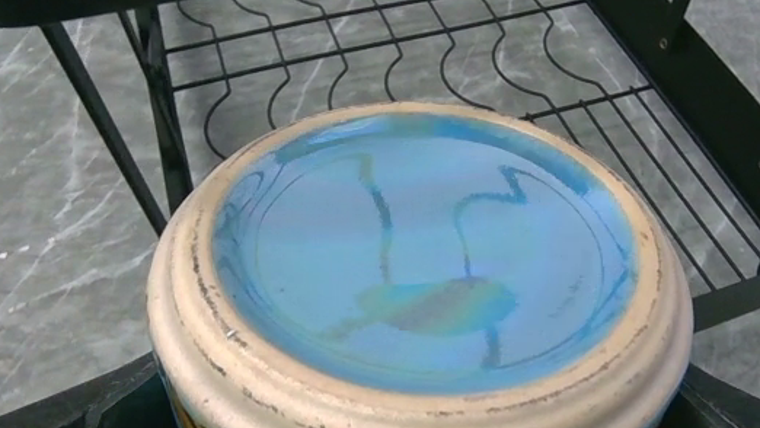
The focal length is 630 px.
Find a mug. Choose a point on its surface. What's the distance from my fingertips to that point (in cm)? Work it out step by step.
Where the fingertips would meet: pixel (420, 337), depth ~ 14.9 cm
Mug: pixel (418, 296), depth ~ 8.9 cm
Forward = object depth - fingertip depth = 8.9 - 14.9 = -6.0 cm
Right of the fingertips ~ 0.2 cm
Down from the fingertips ~ -1.3 cm
Distance = sqrt(forward**2 + right**2 + down**2) = sqrt((-6.0)**2 + 0.2**2 + (-1.3)**2) = 6.1 cm
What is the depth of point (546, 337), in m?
0.09
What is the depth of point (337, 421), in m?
0.07
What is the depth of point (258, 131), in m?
0.37
